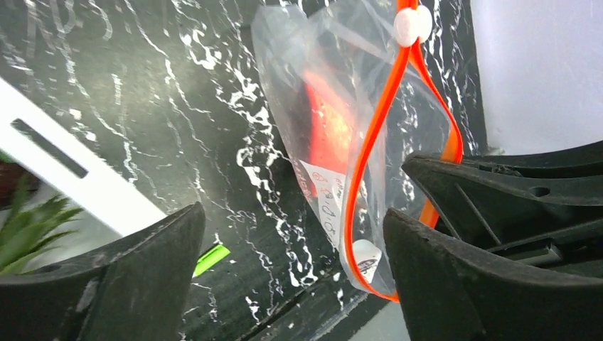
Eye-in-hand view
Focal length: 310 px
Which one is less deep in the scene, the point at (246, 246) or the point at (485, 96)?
The point at (246, 246).

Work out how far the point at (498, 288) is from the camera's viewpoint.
The depth is 63 mm.

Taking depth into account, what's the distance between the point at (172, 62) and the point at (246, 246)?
Estimated: 219 mm.

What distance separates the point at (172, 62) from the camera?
Looks like 304 mm.

